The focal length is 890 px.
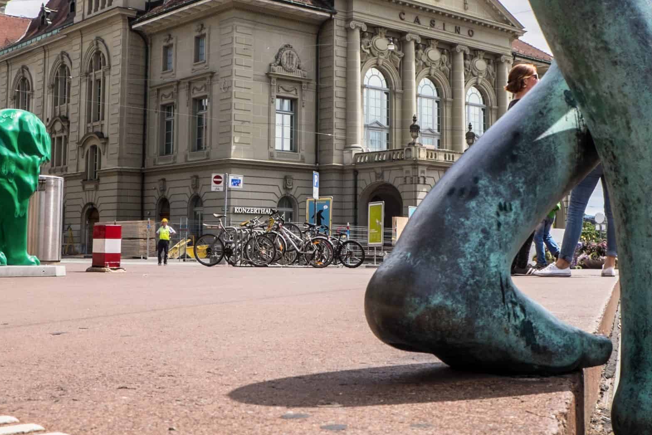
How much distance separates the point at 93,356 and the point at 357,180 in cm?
3392

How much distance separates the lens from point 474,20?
40410mm

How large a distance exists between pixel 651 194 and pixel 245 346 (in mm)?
1727

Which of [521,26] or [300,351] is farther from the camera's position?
[521,26]

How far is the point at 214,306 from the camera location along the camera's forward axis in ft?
19.5

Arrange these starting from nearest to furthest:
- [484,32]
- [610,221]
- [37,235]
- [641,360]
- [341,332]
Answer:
[641,360]
[341,332]
[610,221]
[37,235]
[484,32]

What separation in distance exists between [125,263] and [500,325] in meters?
23.8

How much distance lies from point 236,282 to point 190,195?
26.4m

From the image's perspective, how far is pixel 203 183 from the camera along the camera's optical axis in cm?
3605

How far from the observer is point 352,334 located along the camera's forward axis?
148 inches

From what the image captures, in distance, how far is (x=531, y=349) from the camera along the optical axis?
2.21m

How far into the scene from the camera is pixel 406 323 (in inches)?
86.2

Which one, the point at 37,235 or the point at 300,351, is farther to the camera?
the point at 37,235

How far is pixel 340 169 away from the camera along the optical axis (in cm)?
3682

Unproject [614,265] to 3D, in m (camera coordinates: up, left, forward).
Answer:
(-0.54, -3.24, 9.81)

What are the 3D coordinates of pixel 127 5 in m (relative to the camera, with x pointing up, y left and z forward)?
(9.32, 8.69, 39.08)

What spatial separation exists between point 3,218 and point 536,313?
453 inches

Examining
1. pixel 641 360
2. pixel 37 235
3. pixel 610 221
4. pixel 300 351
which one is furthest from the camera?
pixel 37 235

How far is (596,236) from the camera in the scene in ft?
103

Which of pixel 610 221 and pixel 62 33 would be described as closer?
pixel 610 221

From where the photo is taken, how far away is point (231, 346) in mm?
3259

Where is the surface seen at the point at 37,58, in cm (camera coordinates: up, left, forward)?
(823, 1485, 4636)

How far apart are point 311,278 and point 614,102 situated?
34.9 feet
